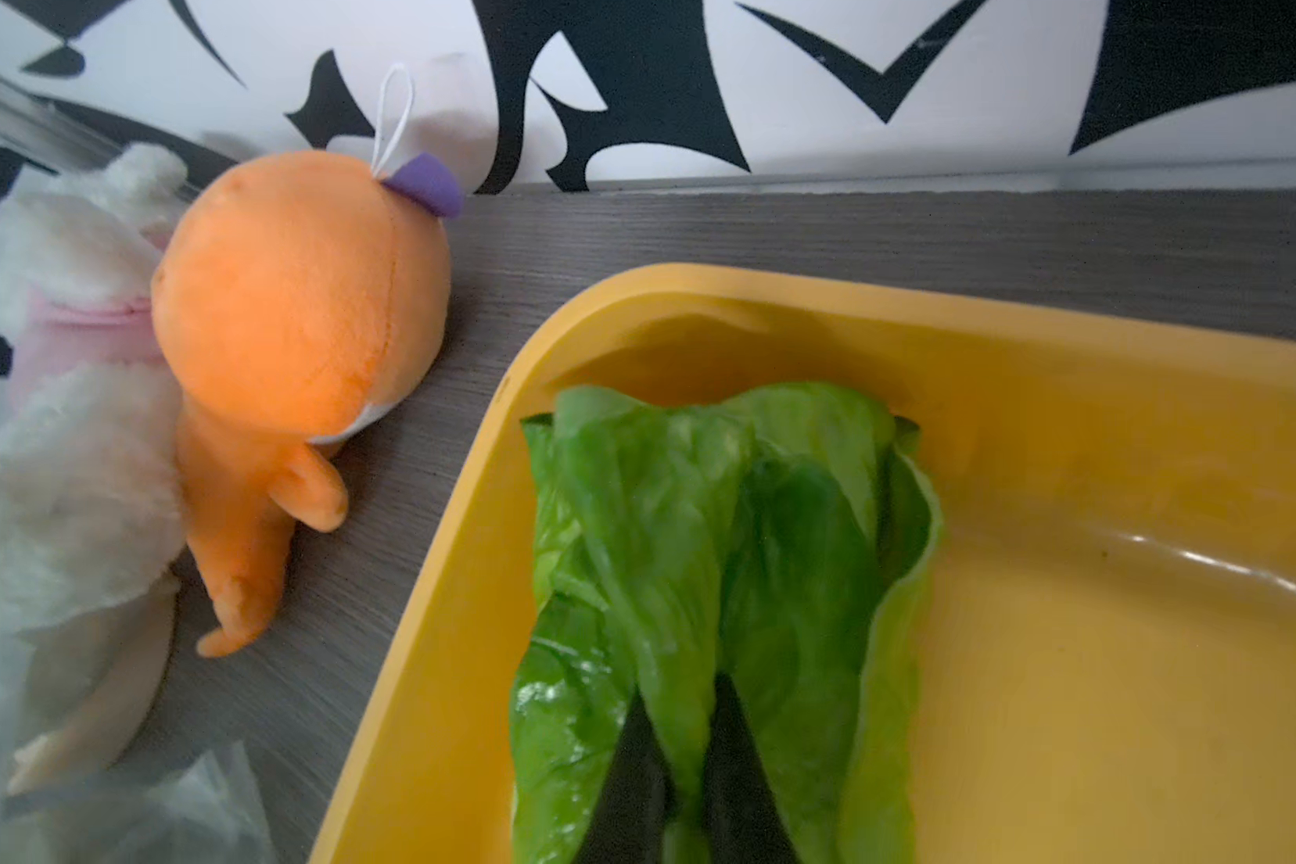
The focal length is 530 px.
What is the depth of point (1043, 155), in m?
0.176
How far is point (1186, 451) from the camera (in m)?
0.101
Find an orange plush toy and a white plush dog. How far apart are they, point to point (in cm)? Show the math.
Orange plush toy: at (301, 282), depth ≈ 18.4 cm
White plush dog: at (77, 481), depth ≈ 18.3 cm
Offset in the image plane ≈ 10.1 cm
Depth offset = 18.4 − 18.3 = 0.1 cm
Total distance = √(offset in the image plane² + depth offset²) = √(10.1² + 0.1²) = 10.1 cm
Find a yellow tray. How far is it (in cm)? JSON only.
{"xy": [1198, 643], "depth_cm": 11.9}
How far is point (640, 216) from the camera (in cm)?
24.3
